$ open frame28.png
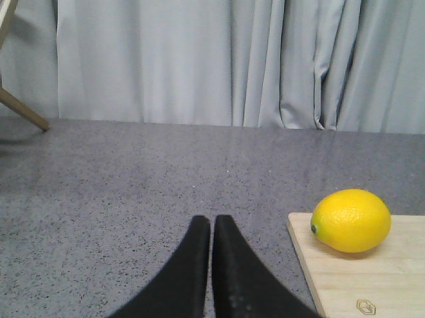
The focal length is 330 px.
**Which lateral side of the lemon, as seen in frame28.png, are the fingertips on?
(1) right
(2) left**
2

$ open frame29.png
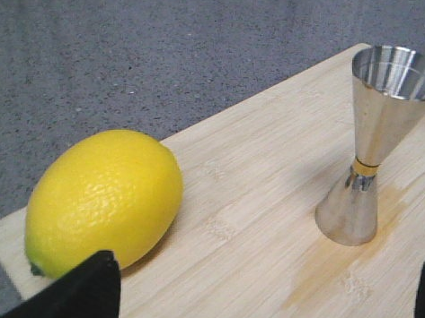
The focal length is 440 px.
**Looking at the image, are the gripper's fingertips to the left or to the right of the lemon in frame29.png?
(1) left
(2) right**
2

